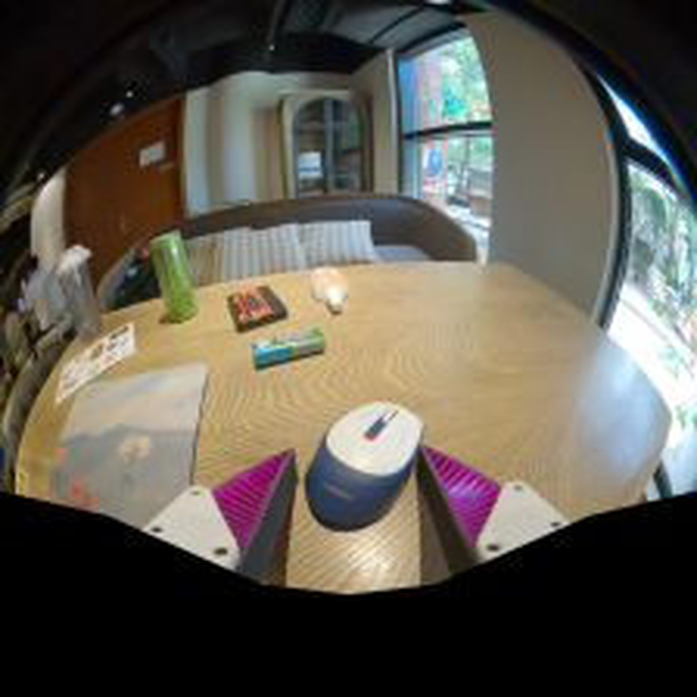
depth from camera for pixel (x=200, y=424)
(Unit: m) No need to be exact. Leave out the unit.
0.23
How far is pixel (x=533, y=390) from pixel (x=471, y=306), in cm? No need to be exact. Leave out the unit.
20
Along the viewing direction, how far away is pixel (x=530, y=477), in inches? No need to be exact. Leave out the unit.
7
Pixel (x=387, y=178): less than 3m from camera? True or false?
true
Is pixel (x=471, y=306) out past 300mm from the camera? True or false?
true
